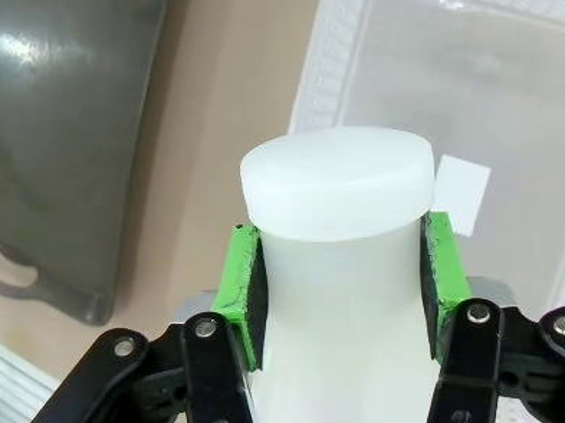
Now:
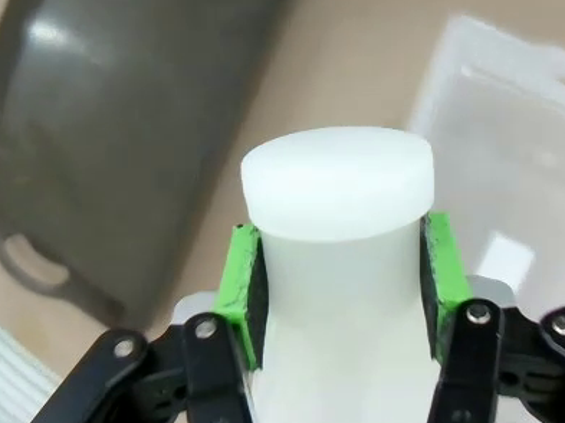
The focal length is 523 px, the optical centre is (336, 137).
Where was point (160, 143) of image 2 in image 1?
[93, 126]
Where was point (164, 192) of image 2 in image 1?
[105, 174]
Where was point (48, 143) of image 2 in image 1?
out of view
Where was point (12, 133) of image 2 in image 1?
out of view
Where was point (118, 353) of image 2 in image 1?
on the gripper
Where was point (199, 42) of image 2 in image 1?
[112, 18]
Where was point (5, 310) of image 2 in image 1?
out of view
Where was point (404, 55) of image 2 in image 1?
out of view
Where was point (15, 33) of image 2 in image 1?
out of view
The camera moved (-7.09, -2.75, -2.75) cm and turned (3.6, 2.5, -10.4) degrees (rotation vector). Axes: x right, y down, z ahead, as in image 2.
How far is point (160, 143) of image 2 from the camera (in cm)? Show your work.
Match in image 1: (93, 126)
Lens distortion: too large to triangulate
Depth by eye ≈ 43.4 cm
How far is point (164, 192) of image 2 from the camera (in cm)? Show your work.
Match in image 1: (105, 174)
Lens distortion: too large to triangulate
Depth by eye ≈ 43.1 cm
